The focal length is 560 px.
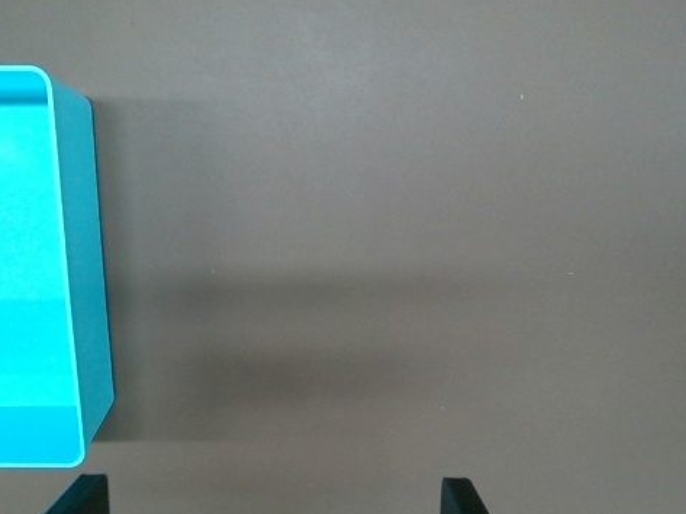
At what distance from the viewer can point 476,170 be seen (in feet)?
1.760

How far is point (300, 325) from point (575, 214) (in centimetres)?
28.4

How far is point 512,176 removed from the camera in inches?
21.24

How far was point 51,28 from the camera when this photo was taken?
49.1 cm

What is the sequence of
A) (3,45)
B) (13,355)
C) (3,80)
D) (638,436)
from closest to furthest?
(3,80)
(3,45)
(13,355)
(638,436)

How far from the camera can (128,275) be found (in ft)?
1.747

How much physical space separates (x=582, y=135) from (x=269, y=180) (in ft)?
0.968

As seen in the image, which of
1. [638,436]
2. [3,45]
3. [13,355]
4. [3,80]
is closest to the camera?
[3,80]

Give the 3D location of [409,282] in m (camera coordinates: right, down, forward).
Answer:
(0.064, 0.025, 0.551)

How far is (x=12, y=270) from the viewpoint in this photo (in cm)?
52.6

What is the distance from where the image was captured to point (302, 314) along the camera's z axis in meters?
0.550

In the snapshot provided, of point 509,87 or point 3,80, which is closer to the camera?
point 3,80

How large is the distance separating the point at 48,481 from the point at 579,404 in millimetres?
558

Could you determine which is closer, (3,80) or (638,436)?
(3,80)

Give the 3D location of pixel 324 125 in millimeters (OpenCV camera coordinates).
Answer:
(-18, -120, 521)

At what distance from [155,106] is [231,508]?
16.29 inches

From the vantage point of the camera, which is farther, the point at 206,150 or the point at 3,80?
the point at 206,150

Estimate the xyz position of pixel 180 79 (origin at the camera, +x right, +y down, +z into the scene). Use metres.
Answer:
(-0.147, -0.161, 0.505)

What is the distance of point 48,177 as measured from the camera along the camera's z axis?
0.515m

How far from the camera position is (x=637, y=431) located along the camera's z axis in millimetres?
592

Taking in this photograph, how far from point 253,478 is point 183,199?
0.969 feet

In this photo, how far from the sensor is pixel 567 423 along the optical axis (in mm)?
586

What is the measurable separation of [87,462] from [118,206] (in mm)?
269
